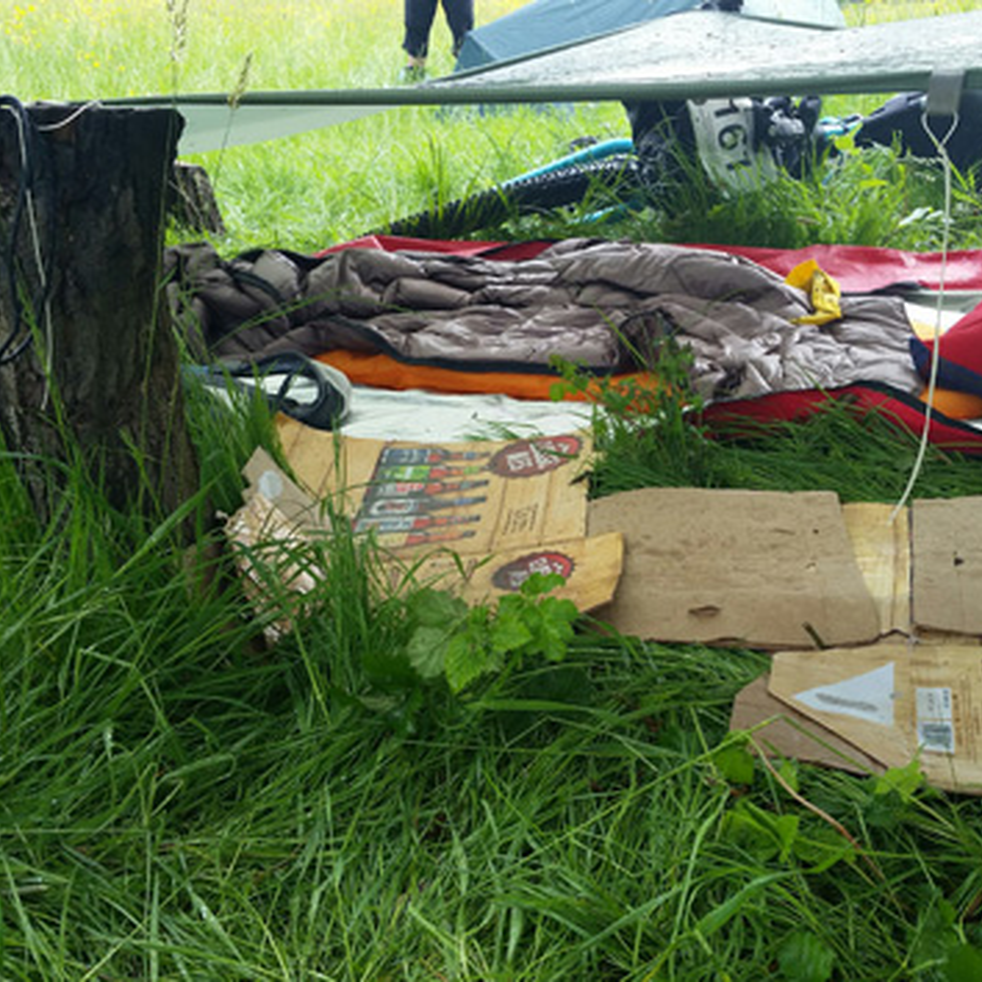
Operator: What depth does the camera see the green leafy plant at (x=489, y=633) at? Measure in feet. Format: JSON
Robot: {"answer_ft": 4.8}
